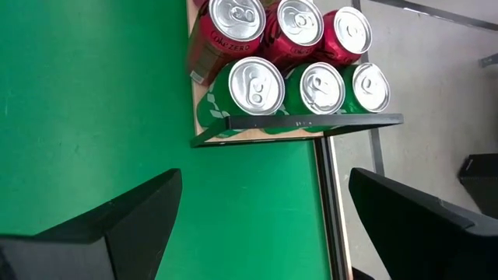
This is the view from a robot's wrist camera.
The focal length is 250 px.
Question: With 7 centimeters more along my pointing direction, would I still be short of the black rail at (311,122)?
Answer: Yes.

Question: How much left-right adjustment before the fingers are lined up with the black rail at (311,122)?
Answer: 4.7 centimeters right.

